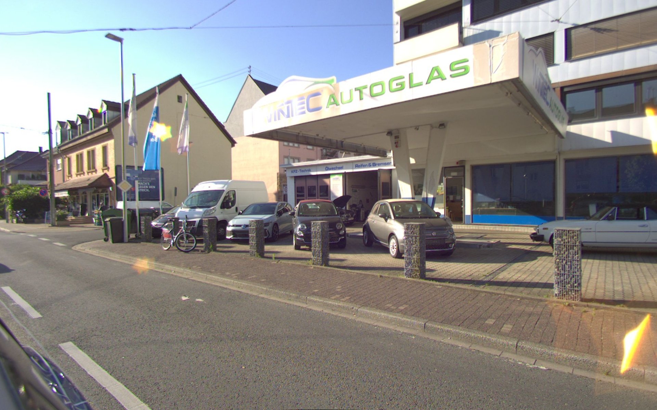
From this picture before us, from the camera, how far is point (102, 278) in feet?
24.7

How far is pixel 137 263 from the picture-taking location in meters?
9.68

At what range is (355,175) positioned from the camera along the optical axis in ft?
78.2

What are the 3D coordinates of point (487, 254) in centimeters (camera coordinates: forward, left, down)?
(888, -428, 129)

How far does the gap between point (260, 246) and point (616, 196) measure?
1388 centimetres

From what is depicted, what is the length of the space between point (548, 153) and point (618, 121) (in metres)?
2.46

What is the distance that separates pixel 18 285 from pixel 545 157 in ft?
58.0

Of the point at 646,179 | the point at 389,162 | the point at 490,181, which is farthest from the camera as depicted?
the point at 389,162

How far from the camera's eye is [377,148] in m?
16.5

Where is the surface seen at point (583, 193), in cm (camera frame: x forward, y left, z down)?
(1363, -1040, -39)

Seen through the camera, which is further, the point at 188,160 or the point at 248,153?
the point at 248,153

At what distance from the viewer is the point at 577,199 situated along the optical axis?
13836mm

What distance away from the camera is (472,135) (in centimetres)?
1380

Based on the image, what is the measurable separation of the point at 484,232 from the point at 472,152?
3.69 m

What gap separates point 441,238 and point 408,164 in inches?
177

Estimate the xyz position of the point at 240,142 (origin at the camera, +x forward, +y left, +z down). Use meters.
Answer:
(45.76, 11.18, -7.97)

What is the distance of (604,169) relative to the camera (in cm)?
1334

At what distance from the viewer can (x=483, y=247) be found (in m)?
10.2

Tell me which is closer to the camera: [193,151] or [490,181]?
[490,181]

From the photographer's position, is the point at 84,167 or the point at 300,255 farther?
the point at 84,167

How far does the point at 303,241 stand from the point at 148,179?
24.3m

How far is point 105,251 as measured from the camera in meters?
11.9

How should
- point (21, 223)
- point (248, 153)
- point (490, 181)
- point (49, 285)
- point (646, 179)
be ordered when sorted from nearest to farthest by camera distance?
point (49, 285), point (646, 179), point (490, 181), point (21, 223), point (248, 153)
